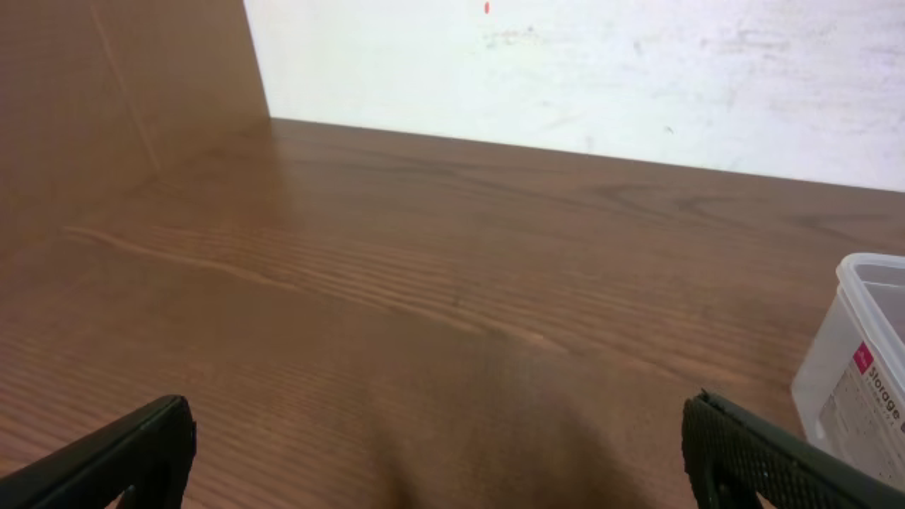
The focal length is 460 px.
Do you know how far the fingertips are from the container @ 850,379 (millimetres)? A rough figure will do.
Answer: 235
